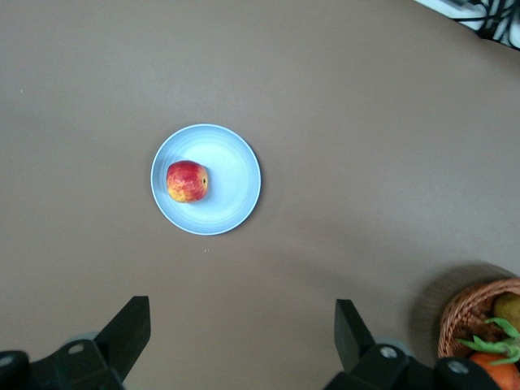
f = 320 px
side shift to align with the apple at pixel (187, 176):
Left 4.5 inches
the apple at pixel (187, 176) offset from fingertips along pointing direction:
14.2 inches
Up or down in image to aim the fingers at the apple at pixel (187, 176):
Up
